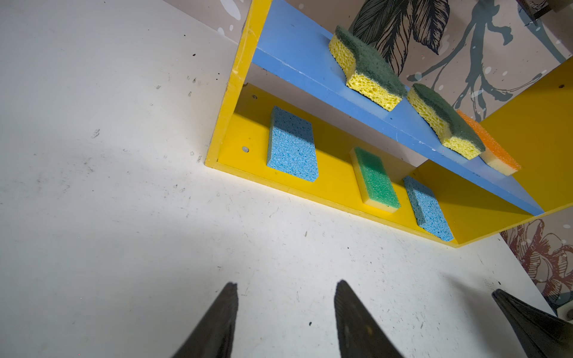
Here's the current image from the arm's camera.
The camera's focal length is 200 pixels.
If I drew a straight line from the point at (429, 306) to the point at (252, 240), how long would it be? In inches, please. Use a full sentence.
Going straight from the point at (429, 306) to the point at (252, 240) covers 10.7 inches.
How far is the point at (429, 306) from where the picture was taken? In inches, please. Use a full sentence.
The z-distance from the camera to the point at (429, 306) is 11.3 inches.
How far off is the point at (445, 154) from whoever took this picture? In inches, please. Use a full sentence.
The photo places the point at (445, 154) at a depth of 9.1 inches.
